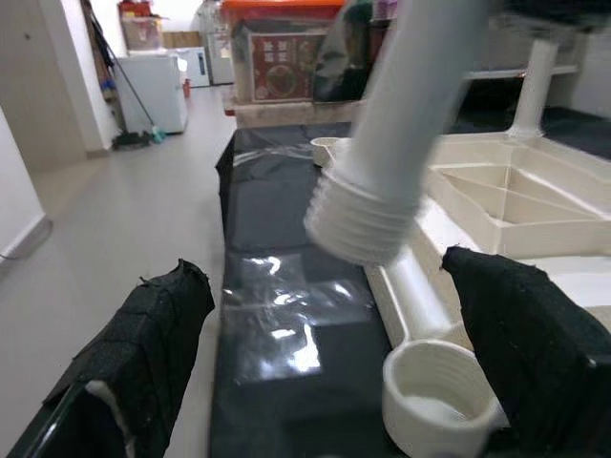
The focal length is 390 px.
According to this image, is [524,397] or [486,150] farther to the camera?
[486,150]

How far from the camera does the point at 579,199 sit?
0.439 meters

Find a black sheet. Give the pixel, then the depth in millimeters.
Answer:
(276, 314), 299 millimeters

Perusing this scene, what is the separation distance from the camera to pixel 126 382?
0.206 ft

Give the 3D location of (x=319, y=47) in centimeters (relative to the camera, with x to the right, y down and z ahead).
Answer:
(3.1, -53.7, 115.3)

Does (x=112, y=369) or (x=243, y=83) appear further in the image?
(x=243, y=83)

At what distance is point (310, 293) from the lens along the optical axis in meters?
0.323

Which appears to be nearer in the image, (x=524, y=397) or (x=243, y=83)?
(x=524, y=397)

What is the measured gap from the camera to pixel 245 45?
1133mm

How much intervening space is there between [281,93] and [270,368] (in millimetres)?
1068

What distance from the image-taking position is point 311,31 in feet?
3.716

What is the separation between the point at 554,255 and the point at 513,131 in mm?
384

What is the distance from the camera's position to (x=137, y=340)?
0.068m

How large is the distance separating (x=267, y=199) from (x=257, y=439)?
335 mm

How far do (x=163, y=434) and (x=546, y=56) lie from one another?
714 mm

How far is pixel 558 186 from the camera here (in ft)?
1.563

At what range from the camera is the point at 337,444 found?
0.201m

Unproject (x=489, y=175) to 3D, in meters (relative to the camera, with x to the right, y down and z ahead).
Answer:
(0.230, -0.067, 0.494)
